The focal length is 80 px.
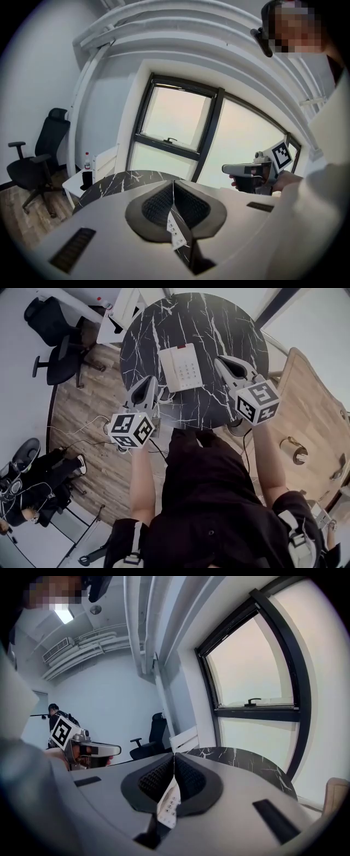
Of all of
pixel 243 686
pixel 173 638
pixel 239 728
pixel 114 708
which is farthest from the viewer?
pixel 114 708

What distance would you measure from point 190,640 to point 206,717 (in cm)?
94.4

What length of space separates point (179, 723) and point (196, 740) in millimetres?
757

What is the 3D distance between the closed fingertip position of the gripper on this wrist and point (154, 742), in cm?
124.4

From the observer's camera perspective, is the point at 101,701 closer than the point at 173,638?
No

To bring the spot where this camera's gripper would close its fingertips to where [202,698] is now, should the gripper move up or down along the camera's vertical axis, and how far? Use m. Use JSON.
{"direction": "up", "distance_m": 0.246}

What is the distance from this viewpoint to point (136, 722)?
5.748 ft

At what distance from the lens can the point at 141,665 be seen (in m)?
1.388

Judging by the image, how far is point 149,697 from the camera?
1.844 meters

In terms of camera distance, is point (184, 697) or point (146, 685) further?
point (146, 685)

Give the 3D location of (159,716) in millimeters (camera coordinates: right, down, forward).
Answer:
(-333, 65, 1714)

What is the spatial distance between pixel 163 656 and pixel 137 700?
107.0 centimetres

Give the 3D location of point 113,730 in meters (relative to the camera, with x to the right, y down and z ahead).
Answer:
(-1.385, 0.389, 1.586)

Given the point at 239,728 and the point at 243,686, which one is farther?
the point at 239,728

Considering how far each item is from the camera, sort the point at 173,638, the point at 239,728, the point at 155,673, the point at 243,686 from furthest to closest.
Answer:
the point at 155,673 > the point at 173,638 > the point at 239,728 > the point at 243,686

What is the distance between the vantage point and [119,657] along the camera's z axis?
1.600m

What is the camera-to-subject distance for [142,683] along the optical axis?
179.8 centimetres

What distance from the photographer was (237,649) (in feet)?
1.757

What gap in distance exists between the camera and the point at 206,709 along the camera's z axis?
1016mm

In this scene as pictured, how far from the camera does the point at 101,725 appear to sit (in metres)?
1.497

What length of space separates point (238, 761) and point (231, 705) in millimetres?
657

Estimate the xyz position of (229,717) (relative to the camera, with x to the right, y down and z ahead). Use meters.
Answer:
(0.641, 0.050, 0.879)

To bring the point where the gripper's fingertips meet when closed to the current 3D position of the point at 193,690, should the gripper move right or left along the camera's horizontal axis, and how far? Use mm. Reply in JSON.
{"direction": "right", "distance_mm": 221}

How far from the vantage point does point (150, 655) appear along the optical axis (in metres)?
1.111

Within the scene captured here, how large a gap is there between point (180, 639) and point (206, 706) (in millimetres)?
863

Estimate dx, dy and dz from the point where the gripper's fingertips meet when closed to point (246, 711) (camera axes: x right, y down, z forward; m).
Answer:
(0.665, -0.075, 0.522)

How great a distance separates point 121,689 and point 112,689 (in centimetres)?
21.1
